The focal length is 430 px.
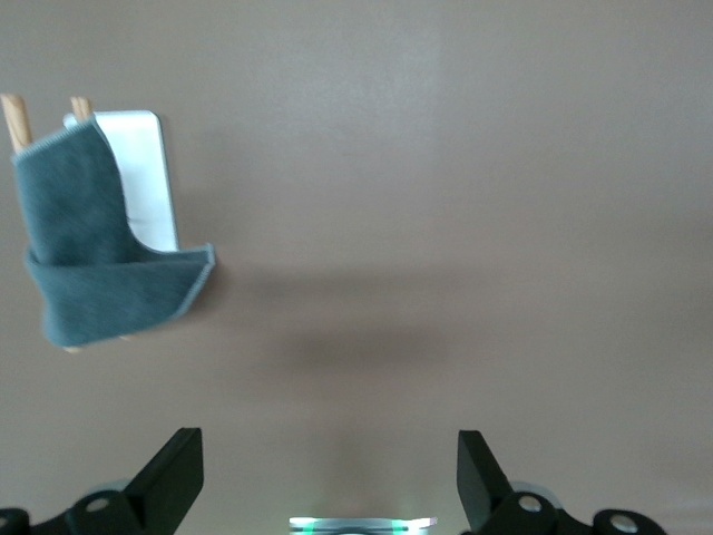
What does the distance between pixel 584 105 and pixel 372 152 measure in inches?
9.65

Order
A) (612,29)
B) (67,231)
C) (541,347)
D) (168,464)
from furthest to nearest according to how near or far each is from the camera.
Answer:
(541,347) > (612,29) > (67,231) > (168,464)

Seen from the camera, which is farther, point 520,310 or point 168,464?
point 520,310

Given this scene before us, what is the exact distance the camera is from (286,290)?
1.776 feet

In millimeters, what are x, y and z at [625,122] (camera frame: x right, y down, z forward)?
(304, -172, 489)

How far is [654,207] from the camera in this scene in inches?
20.23

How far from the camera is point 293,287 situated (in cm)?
54.1

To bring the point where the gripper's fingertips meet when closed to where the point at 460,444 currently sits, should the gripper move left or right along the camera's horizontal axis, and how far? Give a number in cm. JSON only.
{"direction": "right", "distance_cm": 4.7}

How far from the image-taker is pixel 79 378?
574 millimetres

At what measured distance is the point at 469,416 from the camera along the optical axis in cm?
58.6

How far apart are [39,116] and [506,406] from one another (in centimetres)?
67.6

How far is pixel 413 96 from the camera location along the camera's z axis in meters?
0.48

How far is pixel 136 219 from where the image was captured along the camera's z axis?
51.4 cm

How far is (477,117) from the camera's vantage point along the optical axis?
489 mm

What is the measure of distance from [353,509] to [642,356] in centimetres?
45.2

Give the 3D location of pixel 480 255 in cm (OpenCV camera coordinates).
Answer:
(14.8, -2.0, 53.0)

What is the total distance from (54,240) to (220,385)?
0.883 ft

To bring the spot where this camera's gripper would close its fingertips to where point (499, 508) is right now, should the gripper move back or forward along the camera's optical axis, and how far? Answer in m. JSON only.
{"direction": "back", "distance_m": 0.061}

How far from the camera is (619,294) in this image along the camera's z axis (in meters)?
0.54

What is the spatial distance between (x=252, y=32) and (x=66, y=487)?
66.6 cm

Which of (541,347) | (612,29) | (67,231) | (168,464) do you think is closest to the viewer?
(168,464)

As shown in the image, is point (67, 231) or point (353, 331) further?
point (353, 331)

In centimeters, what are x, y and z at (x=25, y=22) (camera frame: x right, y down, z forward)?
(-36.2, -26.9, 46.5)

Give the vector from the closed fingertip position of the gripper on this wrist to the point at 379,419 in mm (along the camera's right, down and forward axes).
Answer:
(37, 138, 423)

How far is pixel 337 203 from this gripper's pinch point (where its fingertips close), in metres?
0.38

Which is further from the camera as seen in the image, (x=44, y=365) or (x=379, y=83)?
(x=44, y=365)

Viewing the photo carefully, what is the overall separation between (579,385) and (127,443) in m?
0.63
